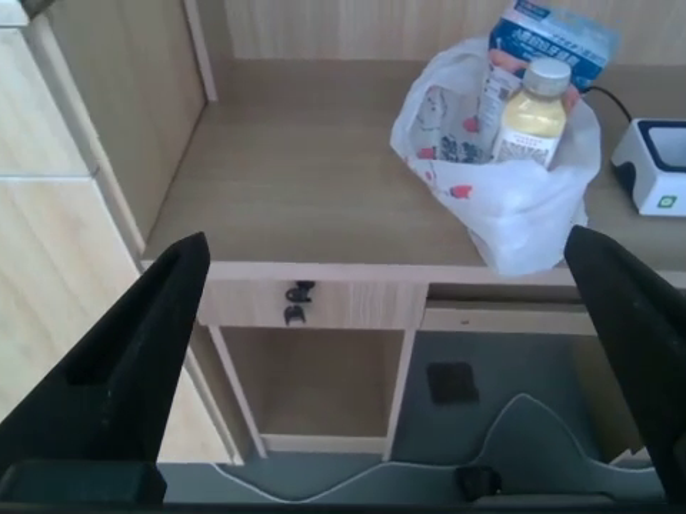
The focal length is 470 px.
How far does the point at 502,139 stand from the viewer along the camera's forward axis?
0.484 meters

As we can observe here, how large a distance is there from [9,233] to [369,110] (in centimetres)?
48.0

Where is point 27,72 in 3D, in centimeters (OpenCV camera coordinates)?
(-23.9, -14.0, 35.5)

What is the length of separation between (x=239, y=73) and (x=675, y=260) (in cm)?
65.7

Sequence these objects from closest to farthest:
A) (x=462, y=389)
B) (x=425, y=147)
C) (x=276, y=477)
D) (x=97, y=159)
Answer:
(x=97, y=159) < (x=425, y=147) < (x=276, y=477) < (x=462, y=389)

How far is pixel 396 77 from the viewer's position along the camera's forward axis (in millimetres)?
761

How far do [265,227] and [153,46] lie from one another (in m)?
0.236

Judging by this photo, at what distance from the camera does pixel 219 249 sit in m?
0.517

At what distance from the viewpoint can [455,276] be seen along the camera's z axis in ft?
1.690

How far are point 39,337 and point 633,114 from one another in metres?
0.902

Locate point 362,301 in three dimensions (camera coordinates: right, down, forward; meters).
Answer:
(0.023, 0.056, 0.573)

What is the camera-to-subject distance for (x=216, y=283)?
541mm

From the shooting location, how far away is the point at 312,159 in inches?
24.50

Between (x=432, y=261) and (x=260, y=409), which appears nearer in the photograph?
(x=432, y=261)

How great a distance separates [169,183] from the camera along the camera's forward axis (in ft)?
1.906

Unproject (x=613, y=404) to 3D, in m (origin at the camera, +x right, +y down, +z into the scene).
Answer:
(0.584, 0.320, 1.006)

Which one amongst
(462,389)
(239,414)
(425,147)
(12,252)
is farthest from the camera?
(462,389)

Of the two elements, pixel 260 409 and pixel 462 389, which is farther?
pixel 462 389

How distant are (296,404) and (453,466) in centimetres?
36.6

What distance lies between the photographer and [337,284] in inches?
21.49

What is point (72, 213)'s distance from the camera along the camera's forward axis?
0.455 meters

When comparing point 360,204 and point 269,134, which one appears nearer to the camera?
point 360,204

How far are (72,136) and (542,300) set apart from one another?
1.784 feet
